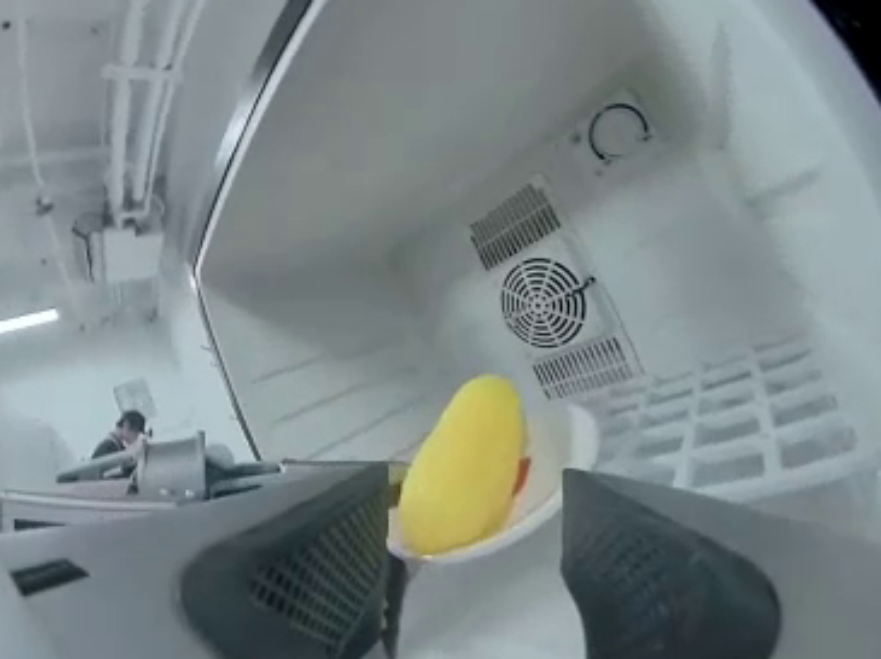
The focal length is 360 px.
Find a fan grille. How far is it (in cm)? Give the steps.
Location: (541, 293)
Opposite edges: (539, 345), (549, 259)
Span in the image = √((549 − 539)² + (345 − 259)²) = 87 px
Actual span ≈ 7.7 cm
Distance from the camera = focal length × actual span / span in the image = 360 × 7.7 / 87 = 31.9 cm
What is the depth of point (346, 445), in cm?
31.6
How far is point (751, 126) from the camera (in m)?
0.094
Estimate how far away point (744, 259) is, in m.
0.218
